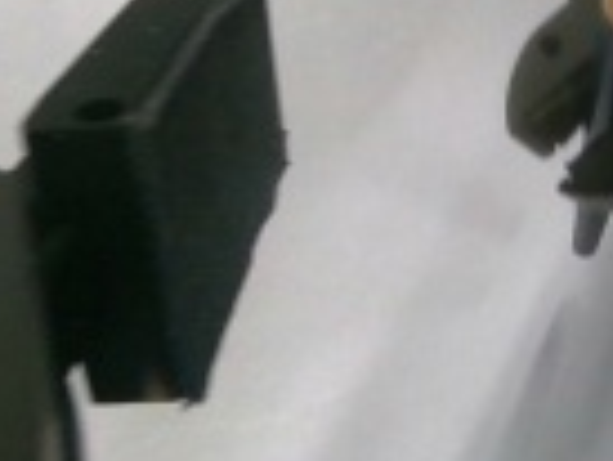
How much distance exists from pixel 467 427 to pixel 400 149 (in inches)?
2.52

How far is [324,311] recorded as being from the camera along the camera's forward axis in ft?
0.687

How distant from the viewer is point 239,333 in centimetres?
20.6

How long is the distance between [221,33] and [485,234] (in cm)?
13.5

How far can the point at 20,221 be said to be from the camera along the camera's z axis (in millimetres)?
81

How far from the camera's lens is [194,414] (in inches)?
7.83

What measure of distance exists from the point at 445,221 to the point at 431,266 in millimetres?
11

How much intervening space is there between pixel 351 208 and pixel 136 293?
13.5 centimetres

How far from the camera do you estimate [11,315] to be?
0.071 m

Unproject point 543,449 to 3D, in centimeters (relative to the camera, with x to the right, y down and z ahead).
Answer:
(5.0, 4.6, 20.3)

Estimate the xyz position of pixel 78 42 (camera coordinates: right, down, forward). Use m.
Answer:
(-0.049, -0.042, 0.225)

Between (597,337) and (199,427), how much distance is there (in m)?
0.086

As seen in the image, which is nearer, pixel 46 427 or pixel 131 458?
pixel 46 427

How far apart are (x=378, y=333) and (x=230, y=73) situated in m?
0.119

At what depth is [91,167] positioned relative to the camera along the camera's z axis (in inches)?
3.18

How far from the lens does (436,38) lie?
0.237 metres

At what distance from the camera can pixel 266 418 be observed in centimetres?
20.0

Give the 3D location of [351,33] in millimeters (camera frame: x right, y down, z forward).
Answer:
(11, -48, 234)

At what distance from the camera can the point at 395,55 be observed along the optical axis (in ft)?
0.766
